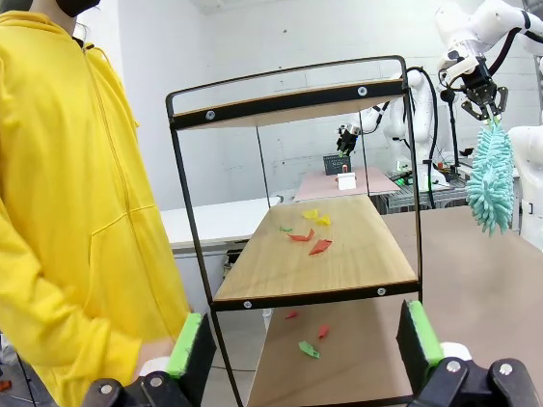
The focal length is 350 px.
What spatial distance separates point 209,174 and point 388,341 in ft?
9.230

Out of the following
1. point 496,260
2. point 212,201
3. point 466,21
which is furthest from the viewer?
point 212,201

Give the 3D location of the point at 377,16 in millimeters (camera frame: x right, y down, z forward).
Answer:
(1150, -2047, 3331)

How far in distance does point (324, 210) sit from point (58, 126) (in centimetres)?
44.1

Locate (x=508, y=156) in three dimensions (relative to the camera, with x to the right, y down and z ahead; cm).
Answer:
(44.2, -9.0, 54.4)

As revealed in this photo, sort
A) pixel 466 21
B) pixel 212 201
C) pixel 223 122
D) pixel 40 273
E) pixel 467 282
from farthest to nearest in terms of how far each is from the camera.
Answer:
pixel 212 201, pixel 466 21, pixel 467 282, pixel 40 273, pixel 223 122

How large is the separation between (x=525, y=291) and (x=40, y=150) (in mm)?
774

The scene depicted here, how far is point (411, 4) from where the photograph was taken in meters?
3.261

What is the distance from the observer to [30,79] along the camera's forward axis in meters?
0.355

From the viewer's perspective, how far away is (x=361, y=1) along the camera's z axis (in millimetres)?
3310

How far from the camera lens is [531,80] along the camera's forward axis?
323.2 cm

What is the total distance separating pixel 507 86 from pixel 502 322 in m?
4.076

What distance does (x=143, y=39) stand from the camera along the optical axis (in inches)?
81.05

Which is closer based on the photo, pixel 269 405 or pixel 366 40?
pixel 269 405

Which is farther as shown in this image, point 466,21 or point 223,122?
point 466,21

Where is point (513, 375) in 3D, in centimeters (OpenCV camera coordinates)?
(7.0, 5.0, 7.5)

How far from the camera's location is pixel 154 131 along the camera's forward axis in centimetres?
213.2

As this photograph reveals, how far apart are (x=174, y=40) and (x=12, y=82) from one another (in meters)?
2.586

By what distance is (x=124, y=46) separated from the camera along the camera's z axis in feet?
6.015

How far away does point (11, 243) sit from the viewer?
0.314 meters

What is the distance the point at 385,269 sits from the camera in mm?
332

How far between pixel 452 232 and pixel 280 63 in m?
3.132

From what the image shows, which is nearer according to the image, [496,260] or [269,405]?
[269,405]
